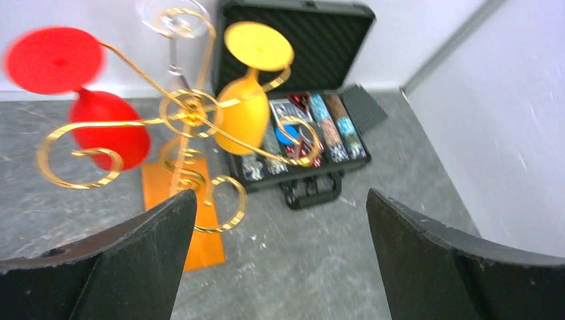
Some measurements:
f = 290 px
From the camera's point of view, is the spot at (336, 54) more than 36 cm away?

Yes

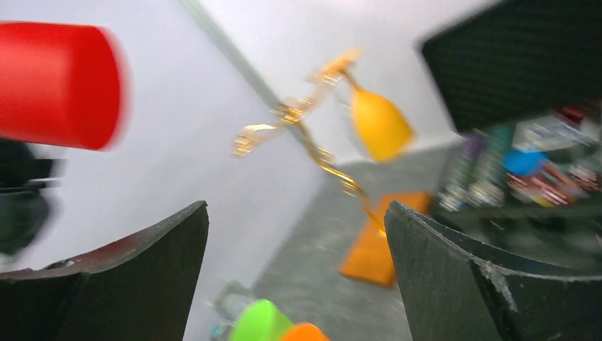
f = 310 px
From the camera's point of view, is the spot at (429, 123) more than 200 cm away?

No

